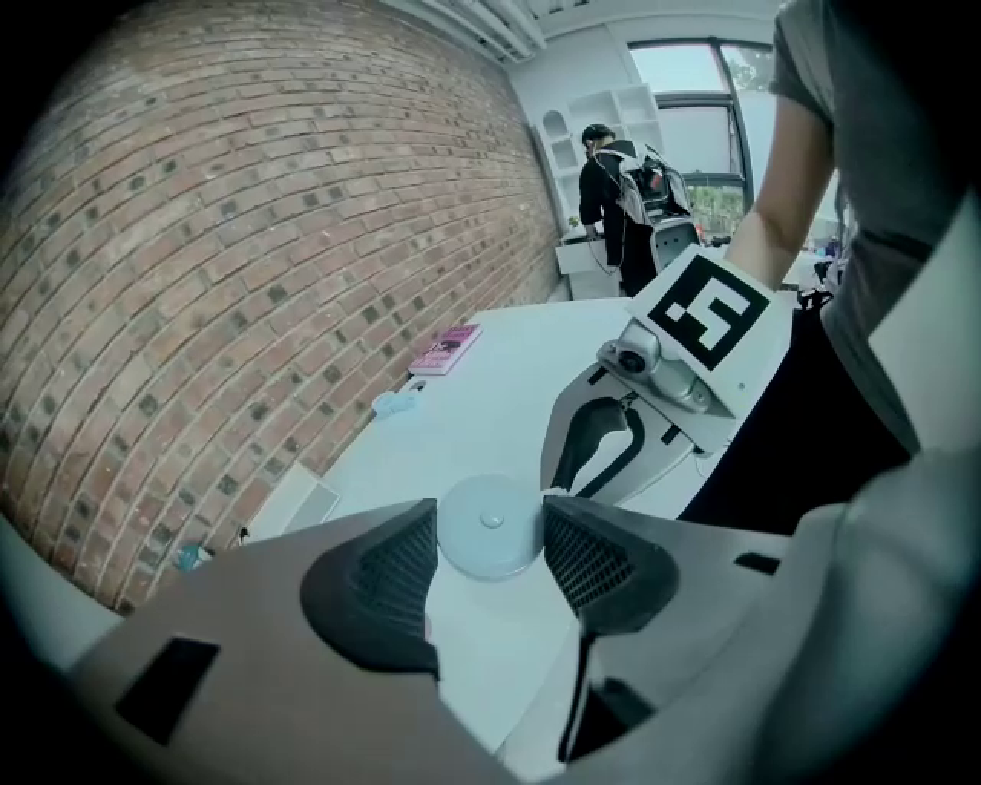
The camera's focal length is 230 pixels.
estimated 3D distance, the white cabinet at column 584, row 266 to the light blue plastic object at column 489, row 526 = 198.2cm
